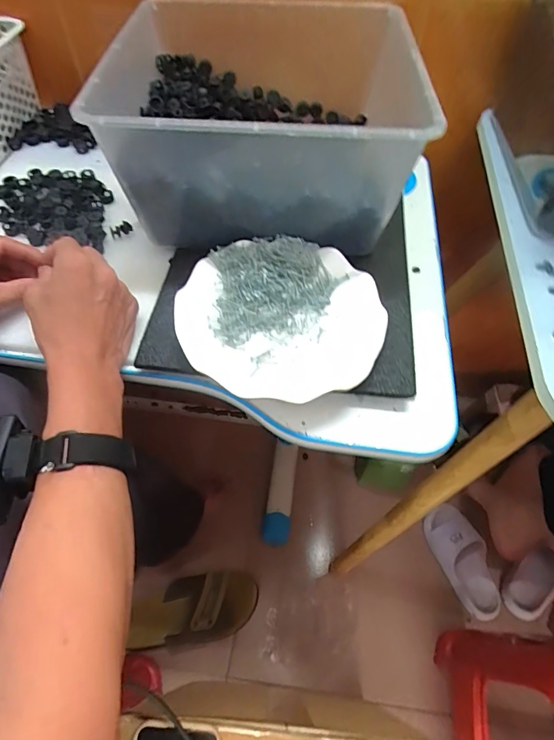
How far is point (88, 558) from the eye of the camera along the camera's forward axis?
25.1cm

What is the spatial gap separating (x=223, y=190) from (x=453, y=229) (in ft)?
2.03

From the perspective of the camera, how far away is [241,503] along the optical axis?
93.9 centimetres

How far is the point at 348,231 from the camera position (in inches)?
16.99

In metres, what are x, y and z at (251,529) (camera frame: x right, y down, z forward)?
(-0.056, 0.345, 0.910)

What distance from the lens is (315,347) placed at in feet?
1.25

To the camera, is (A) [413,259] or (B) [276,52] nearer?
(A) [413,259]

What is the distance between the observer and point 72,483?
0.28m

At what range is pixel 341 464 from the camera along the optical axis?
38.01 inches

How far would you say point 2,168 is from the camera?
534 mm

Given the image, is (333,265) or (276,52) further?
(276,52)

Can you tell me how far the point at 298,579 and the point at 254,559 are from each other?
100mm

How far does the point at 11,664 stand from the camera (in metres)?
0.22

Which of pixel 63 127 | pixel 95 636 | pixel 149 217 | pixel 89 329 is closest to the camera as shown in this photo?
pixel 95 636

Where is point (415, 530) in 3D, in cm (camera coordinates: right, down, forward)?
(30.6, 35.4, 92.9)

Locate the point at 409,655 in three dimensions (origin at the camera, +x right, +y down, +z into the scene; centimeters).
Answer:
(26.5, 57.1, 84.2)

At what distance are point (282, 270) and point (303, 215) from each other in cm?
5.7

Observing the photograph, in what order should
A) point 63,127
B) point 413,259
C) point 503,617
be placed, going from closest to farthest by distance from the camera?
1. point 413,259
2. point 63,127
3. point 503,617

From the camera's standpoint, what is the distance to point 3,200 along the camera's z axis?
0.49m

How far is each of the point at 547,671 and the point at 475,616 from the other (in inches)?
11.43

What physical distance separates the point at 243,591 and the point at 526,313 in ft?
2.39

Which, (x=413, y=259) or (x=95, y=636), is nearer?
(x=95, y=636)

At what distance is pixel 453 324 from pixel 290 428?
685mm
